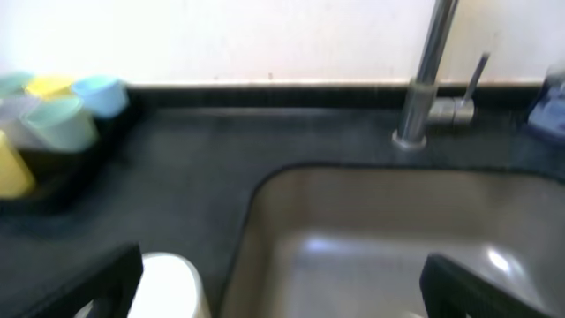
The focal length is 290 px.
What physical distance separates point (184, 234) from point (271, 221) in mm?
99

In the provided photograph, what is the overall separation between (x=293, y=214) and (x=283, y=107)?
18.6 centimetres

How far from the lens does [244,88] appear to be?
0.451 metres

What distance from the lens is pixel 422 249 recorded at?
1.012 ft

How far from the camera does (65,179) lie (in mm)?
339

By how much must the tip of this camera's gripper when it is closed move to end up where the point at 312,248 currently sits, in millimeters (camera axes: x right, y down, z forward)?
(33, 67, 224)

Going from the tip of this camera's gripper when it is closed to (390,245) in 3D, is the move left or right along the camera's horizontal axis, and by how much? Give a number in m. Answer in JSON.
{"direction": "right", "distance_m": 0.118}

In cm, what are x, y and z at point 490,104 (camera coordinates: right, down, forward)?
(30.5, -8.5, 42.0)

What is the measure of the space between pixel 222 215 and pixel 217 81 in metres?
0.257

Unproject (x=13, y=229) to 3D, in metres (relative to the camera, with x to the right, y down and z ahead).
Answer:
(-0.297, 0.074, 0.316)

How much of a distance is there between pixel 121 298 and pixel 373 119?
0.391 metres

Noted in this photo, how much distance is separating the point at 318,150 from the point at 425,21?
22.9 cm

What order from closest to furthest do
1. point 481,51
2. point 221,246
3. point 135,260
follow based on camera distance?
point 135,260 → point 221,246 → point 481,51

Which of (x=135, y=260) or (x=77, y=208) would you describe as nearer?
(x=135, y=260)

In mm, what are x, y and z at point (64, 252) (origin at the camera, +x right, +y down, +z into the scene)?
(-220, 90, 287)

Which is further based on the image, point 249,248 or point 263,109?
point 263,109

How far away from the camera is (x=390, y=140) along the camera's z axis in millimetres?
380

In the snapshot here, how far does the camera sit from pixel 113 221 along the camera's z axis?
1.022ft

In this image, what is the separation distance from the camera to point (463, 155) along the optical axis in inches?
13.75

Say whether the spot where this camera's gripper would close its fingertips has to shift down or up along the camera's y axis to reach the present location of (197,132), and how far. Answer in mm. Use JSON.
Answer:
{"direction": "up", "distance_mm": 72}

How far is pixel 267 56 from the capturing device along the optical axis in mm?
440

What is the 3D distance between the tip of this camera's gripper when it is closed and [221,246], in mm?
194

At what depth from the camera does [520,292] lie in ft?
0.898

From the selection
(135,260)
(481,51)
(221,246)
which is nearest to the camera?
(135,260)

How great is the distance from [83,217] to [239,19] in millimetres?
325

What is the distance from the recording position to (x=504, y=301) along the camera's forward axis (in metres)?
0.066

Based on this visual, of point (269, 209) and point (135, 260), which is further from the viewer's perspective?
point (269, 209)
